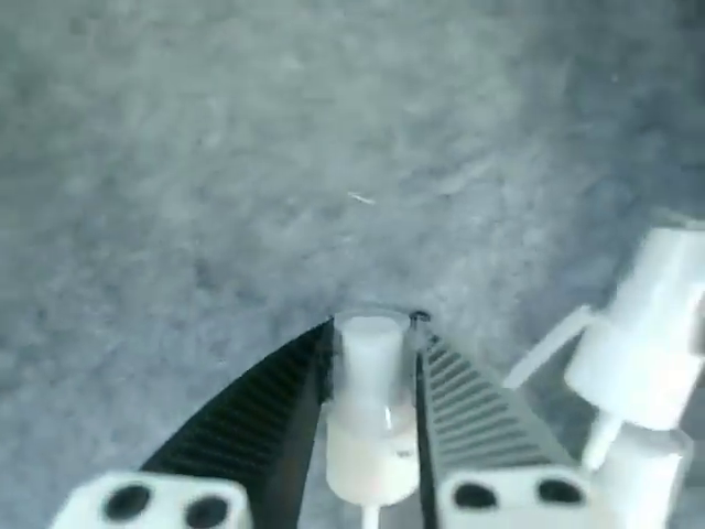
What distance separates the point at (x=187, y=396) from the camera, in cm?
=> about 12.7 cm
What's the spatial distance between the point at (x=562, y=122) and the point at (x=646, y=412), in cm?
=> about 6.8 cm
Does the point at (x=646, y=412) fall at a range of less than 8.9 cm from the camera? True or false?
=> false
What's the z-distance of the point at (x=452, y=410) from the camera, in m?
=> about 0.096 m
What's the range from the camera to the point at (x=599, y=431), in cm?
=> about 11.6 cm
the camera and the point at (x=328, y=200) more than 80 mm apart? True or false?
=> true
